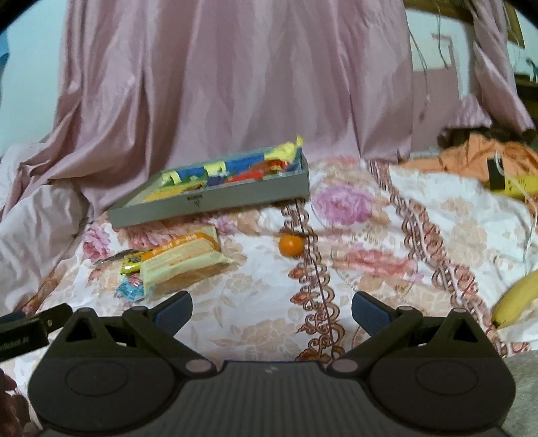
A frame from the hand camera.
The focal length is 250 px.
Operator: How wide is the small orange fruit where the fingers would close on it? A rough figure will do. Write numbers in words.
Robot: four centimetres
Operator: Could you tell me how far apart the yellow bar seen at x=133, y=261 and the blue wrapper seen at x=129, y=289 really are? A rough figure will do. Write numbers in words.
Robot: five centimetres
Operator: How far is the grey box seen at x=215, y=202 away from the cream-and-orange wafer packet seen at x=185, y=259? A rough figure will do. Write numbers in words.
Robot: ten centimetres
